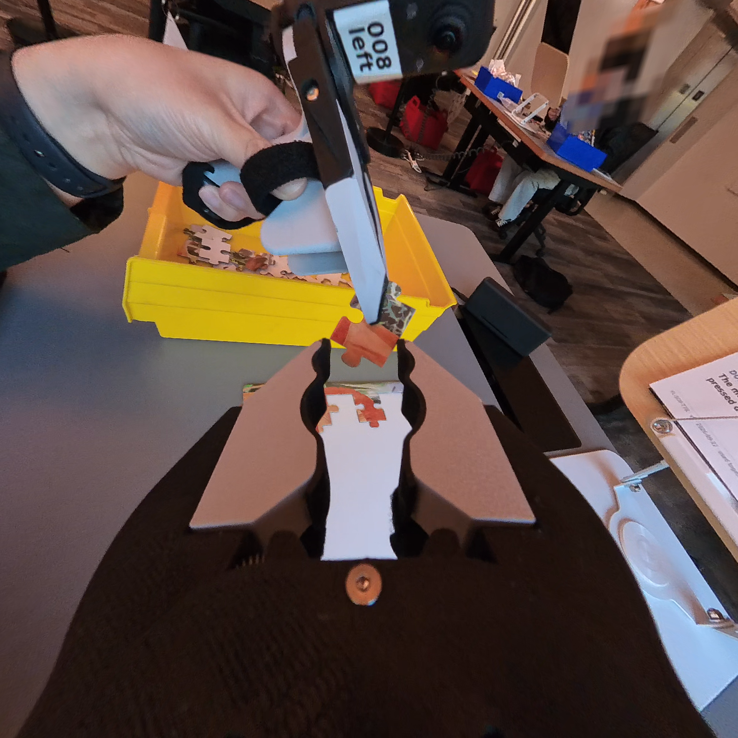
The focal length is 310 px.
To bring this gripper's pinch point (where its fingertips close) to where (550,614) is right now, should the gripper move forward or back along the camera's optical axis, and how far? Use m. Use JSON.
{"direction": "back", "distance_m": 0.107}

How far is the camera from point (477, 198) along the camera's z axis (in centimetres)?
303.2

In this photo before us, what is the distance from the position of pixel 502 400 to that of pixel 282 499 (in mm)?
415

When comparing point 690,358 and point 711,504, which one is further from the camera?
point 690,358

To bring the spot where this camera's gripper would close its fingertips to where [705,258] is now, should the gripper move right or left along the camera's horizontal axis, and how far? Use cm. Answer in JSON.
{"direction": "right", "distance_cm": 535.4}

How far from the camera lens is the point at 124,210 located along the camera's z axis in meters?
0.37

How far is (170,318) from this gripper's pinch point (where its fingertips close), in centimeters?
21.1

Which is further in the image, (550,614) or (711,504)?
(711,504)

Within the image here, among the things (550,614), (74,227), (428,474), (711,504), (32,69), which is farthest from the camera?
(711,504)

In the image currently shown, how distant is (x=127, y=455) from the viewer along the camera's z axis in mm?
231

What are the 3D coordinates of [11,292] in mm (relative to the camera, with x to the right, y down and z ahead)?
(-310, -66, 268)

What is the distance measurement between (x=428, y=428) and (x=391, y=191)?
2690 mm

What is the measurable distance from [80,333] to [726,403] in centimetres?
53.3

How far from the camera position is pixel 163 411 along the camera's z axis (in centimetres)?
25.7

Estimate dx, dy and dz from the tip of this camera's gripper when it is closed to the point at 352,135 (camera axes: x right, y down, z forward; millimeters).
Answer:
(-8, -117, 20)

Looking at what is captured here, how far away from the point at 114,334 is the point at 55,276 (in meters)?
0.09

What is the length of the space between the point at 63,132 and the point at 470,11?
0.21 meters

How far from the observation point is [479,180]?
3.01m

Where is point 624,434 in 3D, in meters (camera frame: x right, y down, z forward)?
(1.396, 0.358, 1.690)

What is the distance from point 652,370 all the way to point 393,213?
0.35 m

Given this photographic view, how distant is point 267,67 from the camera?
1.23 m

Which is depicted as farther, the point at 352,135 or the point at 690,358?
the point at 690,358

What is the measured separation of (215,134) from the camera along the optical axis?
0.501 ft

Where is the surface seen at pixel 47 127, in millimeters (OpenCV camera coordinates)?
(-164, -123, 158)

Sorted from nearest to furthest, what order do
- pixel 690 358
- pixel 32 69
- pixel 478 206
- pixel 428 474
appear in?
pixel 428 474 < pixel 32 69 < pixel 690 358 < pixel 478 206

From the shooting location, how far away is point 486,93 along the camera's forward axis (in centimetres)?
212.4

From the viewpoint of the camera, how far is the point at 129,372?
26.6 centimetres
